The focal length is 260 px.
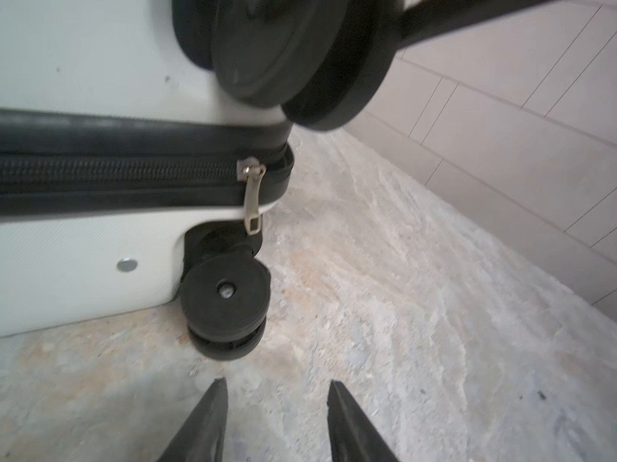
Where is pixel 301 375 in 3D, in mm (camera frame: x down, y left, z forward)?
(98, 6, 184)

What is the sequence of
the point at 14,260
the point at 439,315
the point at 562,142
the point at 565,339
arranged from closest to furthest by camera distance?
the point at 14,260 → the point at 439,315 → the point at 565,339 → the point at 562,142

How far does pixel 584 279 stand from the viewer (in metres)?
0.490

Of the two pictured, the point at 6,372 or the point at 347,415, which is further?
the point at 6,372

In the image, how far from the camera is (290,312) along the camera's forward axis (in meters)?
0.222

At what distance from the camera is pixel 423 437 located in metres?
0.185

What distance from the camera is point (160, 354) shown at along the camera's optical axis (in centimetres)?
15.7

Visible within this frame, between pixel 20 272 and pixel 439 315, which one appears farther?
pixel 439 315

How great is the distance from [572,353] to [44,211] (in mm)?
479

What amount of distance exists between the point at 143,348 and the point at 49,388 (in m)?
0.048

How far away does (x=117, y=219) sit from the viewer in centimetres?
11.3

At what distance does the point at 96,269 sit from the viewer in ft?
0.421

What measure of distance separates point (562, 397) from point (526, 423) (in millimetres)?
68

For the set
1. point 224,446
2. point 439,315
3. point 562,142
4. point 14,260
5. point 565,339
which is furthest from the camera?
point 562,142

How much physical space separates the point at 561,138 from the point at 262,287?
1.911ft

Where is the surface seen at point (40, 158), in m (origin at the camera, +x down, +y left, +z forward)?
(-0.025, 0.096, 0.083)

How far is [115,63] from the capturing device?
0.084 m

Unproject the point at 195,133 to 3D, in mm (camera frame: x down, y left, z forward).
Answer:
(-40, 50, 111)

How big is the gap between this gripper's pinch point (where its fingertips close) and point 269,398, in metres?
0.088

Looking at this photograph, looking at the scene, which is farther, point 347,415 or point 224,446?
point 224,446

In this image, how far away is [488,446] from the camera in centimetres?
20.0

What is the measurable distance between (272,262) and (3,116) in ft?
0.671

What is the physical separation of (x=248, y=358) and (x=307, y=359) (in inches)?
1.79

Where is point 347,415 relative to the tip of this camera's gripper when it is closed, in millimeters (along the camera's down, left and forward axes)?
(-6, -23, -16)

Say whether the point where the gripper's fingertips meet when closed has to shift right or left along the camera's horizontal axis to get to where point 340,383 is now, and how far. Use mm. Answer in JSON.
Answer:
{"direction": "right", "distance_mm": 23}

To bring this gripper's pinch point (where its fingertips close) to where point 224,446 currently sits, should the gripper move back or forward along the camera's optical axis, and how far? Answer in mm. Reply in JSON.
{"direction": "forward", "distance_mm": 46}

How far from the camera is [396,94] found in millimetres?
693
